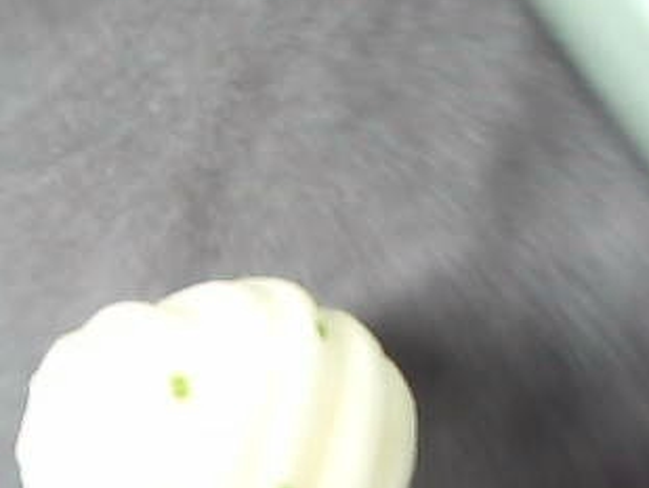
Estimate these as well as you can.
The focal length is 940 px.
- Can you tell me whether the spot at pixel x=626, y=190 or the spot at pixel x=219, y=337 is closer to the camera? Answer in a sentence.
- In this photo, of the spot at pixel x=626, y=190 and the spot at pixel x=219, y=337, the one closer to the camera is the spot at pixel x=219, y=337.
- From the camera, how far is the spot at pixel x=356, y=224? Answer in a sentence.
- Relative to the camera, the spot at pixel x=356, y=224 sits at a depth of 18.0 centimetres.
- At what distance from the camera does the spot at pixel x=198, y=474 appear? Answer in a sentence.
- Looking through the camera, the spot at pixel x=198, y=474 is about 8.8 centimetres away.
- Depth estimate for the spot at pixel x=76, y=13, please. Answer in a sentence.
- The spot at pixel x=76, y=13 has a depth from the camera of 18.4 centimetres.
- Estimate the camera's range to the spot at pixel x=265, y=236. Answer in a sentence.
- From the lens, the spot at pixel x=265, y=236 is about 17.8 centimetres away.
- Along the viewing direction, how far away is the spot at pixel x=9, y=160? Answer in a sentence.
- From the viewpoint of this photo, the spot at pixel x=9, y=160 is 17.9 centimetres away.
